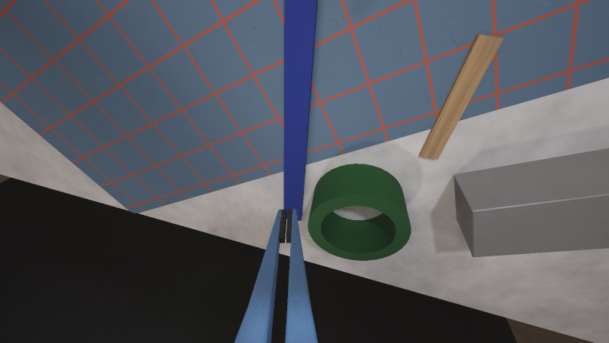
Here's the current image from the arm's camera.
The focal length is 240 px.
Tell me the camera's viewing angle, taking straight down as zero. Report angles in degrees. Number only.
40

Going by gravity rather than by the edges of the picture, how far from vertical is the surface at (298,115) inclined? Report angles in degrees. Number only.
90

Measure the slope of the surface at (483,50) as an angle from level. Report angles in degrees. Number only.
0

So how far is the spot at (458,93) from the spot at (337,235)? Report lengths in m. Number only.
0.189

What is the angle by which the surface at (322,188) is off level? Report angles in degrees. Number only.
90

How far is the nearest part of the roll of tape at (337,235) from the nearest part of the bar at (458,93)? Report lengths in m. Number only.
0.036

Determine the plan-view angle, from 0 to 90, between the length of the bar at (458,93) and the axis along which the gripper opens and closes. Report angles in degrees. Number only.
84

